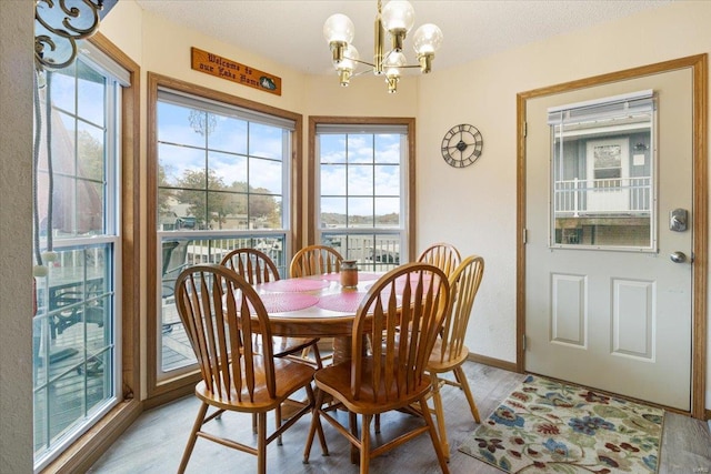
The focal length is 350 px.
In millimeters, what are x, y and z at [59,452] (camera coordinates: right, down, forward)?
(-1301, 947, 1553)

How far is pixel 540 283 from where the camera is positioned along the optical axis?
2.56m

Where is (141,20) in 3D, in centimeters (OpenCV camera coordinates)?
(-128, -130, 212)

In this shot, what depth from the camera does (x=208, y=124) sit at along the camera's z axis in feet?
8.34

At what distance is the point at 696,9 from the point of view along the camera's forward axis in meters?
2.00

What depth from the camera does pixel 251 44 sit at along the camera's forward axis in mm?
2576

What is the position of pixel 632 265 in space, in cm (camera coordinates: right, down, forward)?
(174, 18, 222)

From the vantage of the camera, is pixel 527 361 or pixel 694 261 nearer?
pixel 694 261

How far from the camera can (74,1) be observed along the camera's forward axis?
959 mm

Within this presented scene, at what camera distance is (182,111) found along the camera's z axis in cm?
242

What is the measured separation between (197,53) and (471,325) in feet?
9.37

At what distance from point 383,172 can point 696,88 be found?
2.07 meters

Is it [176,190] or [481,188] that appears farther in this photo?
[481,188]

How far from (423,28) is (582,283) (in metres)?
1.93

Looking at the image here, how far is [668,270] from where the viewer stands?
2.10m

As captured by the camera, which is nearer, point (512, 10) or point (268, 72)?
point (512, 10)

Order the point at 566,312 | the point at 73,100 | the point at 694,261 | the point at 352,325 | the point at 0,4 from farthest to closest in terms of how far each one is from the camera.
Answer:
the point at 566,312, the point at 694,261, the point at 73,100, the point at 352,325, the point at 0,4

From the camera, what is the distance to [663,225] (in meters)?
2.11

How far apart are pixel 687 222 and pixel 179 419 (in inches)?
124

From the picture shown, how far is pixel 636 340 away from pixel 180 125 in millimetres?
3274

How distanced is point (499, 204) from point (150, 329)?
2.57 metres

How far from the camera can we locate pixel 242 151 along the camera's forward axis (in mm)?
2754

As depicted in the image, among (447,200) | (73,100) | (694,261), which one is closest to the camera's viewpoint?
(73,100)
